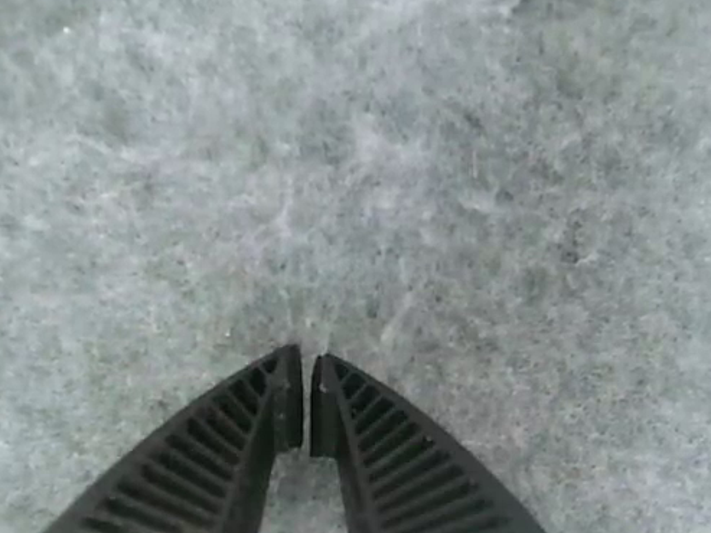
The spot at [72, 254]: more than 30cm from the lens or not? Reply YES or NO.
NO
How far does the spot at [2, 175] lie from the point of view of this shot?
11.7cm
Would you say the spot at [251, 136] sits under 6cm away from the camera? Reply YES or NO.
NO
I'd like the distance from the camera to the spot at [414, 154].
13.0cm
what depth is the spot at [25, 82] at
11.7cm
